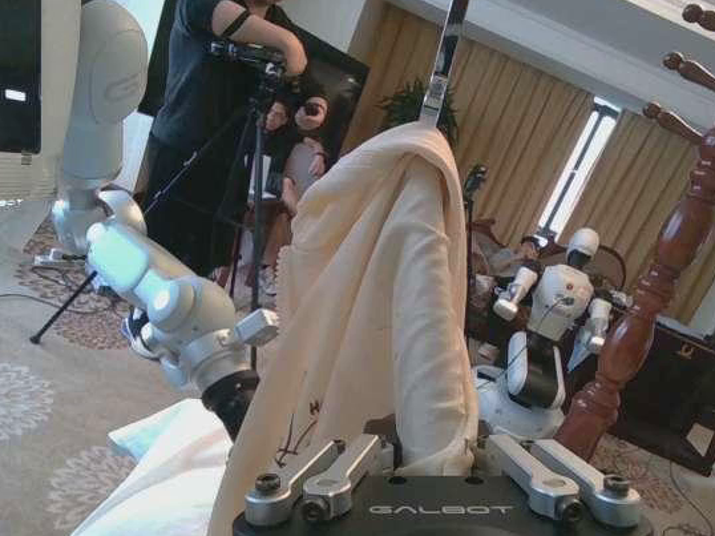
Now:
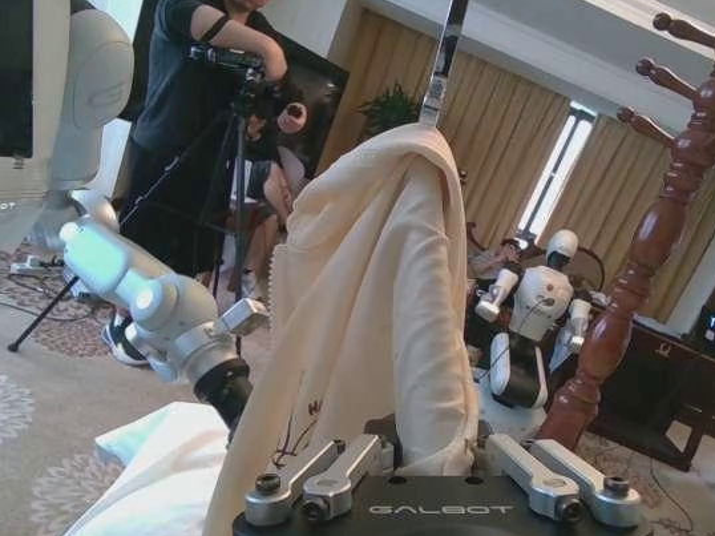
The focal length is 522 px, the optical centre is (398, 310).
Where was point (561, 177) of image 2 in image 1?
[583, 174]
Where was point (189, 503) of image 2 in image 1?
[197, 502]
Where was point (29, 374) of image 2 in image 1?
[50, 366]
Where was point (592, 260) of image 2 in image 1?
[613, 258]
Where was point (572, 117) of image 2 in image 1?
[595, 113]
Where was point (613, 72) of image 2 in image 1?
[638, 67]
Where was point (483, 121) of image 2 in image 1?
[504, 117]
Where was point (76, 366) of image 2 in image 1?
[95, 358]
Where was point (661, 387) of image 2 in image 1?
[682, 390]
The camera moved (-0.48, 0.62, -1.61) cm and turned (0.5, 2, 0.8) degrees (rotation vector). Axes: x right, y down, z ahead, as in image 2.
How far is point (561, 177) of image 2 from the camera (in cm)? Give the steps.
Match in image 1: (583, 174)
Lens distortion: small
Corrected for the turn = (583, 174) rotated by (-0.5, -2, -0.8) degrees = (560, 178)
Disparity in x = 560 − 561 = -1 px, too small to triangulate
Estimated depth ≈ 485.5 cm
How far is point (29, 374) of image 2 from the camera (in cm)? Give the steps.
Match in image 1: (50, 366)
Lens distortion: small
Corrected for the turn = (50, 366) rotated by (-0.5, -2, -0.8) degrees = (24, 377)
Disparity in x = 24 − 29 = -5 px, too small to triangulate
Estimated depth ≈ 172.3 cm
